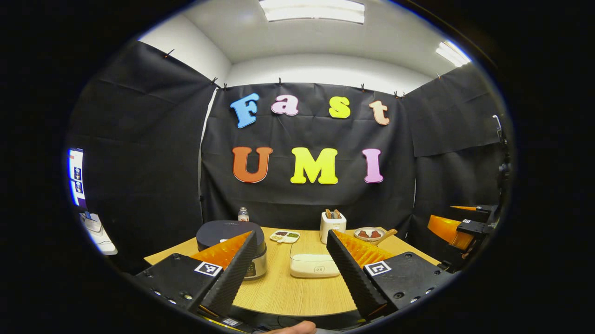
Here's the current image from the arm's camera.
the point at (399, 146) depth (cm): 96.0
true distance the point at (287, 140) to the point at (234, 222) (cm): 76.0
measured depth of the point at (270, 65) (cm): 137.4
